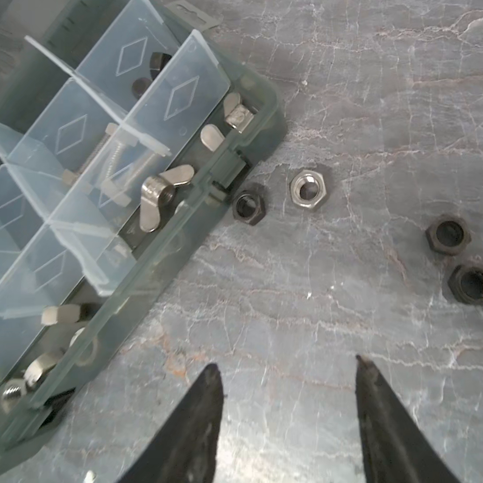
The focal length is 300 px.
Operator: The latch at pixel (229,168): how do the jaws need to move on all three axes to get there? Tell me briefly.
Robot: Looks like 3.2 cm left, 2.6 cm up and 11.3 cm forward.
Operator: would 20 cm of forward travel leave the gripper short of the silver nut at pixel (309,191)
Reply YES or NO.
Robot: NO.
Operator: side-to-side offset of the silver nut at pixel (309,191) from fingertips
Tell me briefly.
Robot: Something like 1.8 cm right.
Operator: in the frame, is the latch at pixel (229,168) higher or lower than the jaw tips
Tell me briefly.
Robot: In the frame, the latch at pixel (229,168) appears higher than the jaw tips.
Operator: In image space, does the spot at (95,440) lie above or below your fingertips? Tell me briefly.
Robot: In the image, the spot at (95,440) is below the fingertips.
